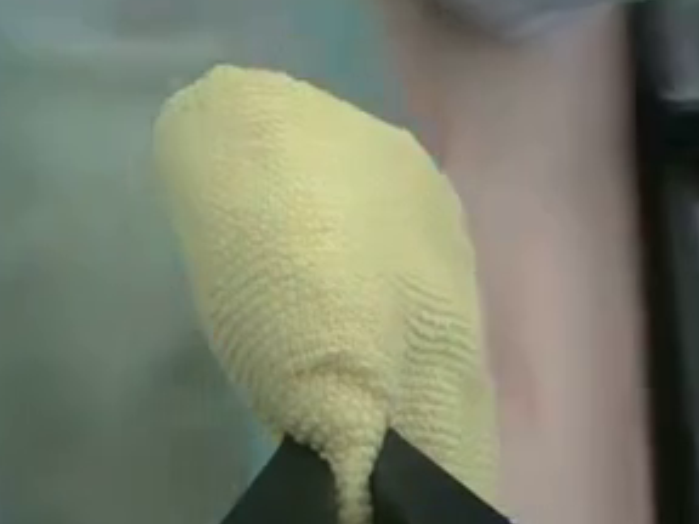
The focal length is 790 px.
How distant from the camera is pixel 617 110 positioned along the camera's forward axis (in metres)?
0.393

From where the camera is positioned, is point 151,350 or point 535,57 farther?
point 535,57

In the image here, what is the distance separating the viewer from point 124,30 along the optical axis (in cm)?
25.3

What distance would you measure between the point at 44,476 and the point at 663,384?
0.753 feet

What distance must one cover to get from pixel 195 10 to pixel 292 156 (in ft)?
0.576

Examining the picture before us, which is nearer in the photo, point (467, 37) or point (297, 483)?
point (297, 483)

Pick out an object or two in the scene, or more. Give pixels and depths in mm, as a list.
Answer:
- pale sage towel (78,321): 199 mm
- yellow towel (319,248): 110 mm

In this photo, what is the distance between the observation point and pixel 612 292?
32.8 centimetres

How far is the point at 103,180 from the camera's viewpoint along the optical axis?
221mm

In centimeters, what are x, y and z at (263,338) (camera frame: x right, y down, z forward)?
(-1.2, 1.0, 10.6)

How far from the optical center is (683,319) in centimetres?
32.2

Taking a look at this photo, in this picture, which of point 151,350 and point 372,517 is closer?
point 372,517

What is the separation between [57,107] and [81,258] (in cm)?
4.9

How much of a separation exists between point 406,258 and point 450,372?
0.019 m

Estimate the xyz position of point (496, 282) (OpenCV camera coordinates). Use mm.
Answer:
(52, 8, 294)

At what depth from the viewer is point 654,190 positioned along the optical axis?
361 mm

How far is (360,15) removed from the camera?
0.321 m

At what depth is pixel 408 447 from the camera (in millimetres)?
99
